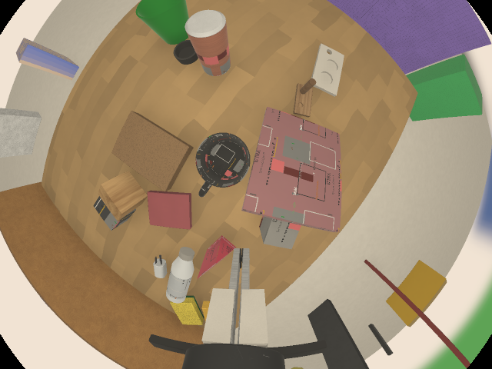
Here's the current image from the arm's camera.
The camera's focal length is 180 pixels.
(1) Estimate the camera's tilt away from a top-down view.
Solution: approximately 10°
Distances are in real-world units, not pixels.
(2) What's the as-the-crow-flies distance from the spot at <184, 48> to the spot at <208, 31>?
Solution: approximately 16.4 centimeters
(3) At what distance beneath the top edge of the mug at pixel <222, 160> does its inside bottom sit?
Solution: approximately 7.5 centimeters
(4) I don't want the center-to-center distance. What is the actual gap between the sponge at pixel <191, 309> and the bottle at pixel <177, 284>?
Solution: approximately 1.0 centimeters
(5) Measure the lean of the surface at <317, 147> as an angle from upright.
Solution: approximately 59°
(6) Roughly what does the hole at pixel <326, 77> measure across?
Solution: approximately 2.9 centimeters
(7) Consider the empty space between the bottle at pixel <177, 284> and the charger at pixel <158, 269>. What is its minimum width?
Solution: approximately 1.0 centimeters
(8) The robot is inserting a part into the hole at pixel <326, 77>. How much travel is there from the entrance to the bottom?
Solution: approximately 0.5 centimeters
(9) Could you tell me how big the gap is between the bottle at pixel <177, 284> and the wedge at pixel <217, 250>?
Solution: approximately 2.1 centimeters
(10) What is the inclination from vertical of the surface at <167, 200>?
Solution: approximately 90°
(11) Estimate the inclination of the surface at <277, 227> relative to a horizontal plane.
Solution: approximately 0°
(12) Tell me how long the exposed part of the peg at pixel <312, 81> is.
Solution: approximately 5.0 centimeters
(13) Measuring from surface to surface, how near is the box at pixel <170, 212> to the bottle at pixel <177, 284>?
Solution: approximately 4.0 centimeters
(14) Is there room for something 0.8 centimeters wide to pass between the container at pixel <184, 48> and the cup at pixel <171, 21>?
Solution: yes
